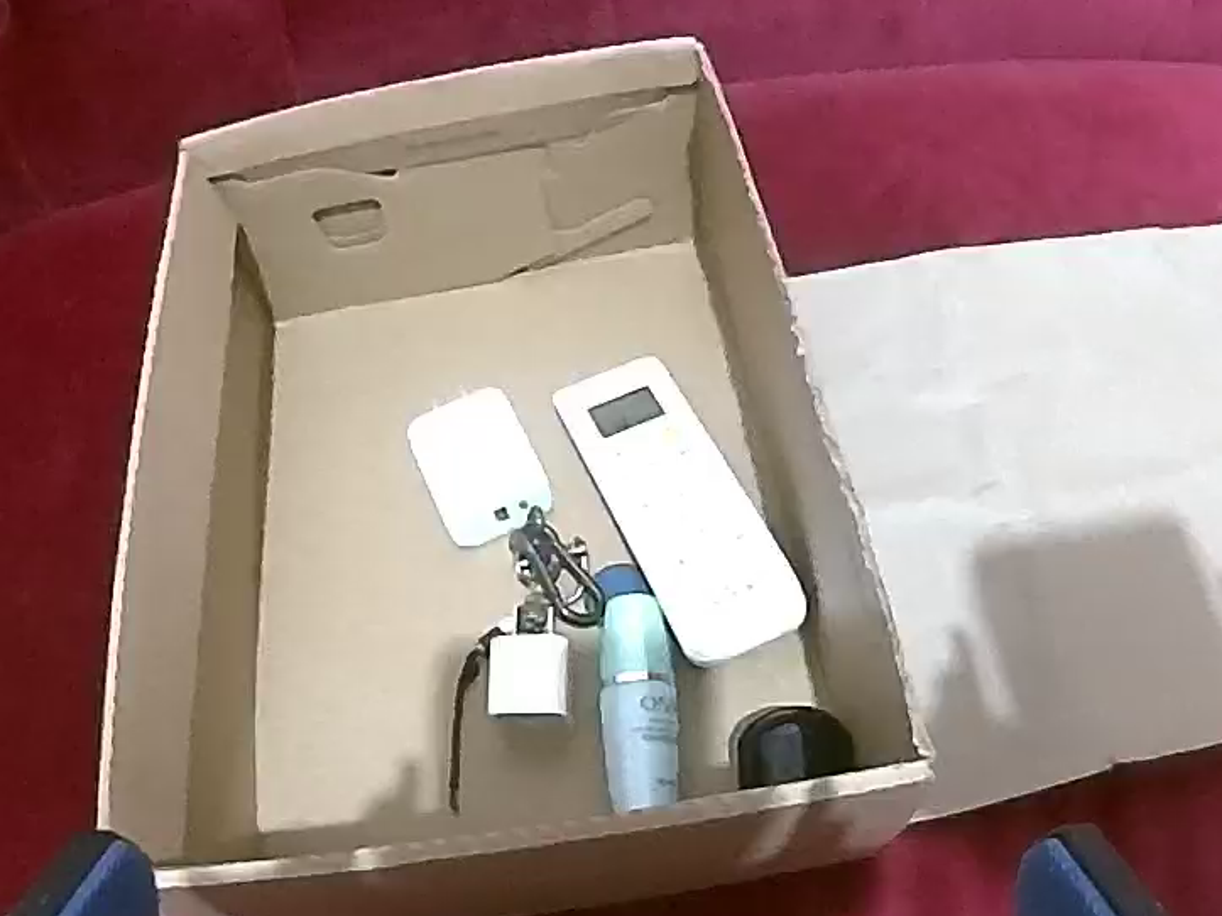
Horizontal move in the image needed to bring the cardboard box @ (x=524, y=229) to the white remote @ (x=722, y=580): right.
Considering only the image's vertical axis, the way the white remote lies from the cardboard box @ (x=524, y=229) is down.
